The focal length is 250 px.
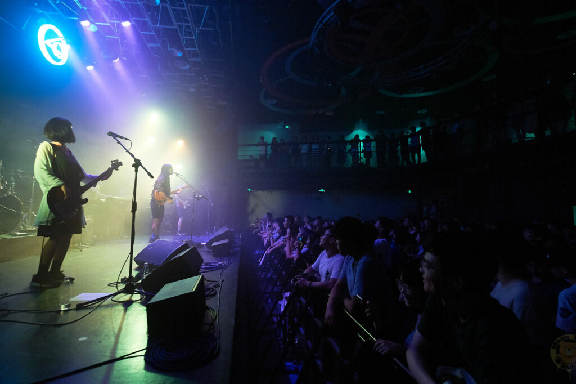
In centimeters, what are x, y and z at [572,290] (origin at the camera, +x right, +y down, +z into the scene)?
(222, 77, 192)

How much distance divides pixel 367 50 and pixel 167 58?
6611 mm

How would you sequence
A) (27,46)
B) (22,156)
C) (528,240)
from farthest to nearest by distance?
(22,156)
(27,46)
(528,240)

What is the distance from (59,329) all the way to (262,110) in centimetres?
1332

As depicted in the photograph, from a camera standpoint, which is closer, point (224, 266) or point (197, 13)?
point (224, 266)

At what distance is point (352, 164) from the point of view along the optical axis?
11891 mm

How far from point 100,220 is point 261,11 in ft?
25.8

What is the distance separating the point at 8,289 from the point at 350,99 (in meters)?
12.5

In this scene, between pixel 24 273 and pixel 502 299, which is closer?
pixel 502 299

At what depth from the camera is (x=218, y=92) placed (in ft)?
32.2

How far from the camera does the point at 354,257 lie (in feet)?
6.98

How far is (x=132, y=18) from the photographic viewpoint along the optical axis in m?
6.43

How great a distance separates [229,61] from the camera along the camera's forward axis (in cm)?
829

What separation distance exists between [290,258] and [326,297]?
1.70m

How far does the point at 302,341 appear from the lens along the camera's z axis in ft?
9.70

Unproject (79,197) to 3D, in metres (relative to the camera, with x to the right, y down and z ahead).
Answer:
(-2.69, 0.07, 3.17)

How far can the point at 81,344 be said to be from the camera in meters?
1.72

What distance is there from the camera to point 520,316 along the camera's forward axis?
64.4 inches

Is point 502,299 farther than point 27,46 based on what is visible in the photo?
No

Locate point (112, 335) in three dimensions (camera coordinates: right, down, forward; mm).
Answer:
(-1338, 1098, 1879)

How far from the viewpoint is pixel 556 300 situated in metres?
2.27

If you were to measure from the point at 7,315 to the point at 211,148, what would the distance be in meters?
10.6

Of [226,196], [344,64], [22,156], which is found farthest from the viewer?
[226,196]
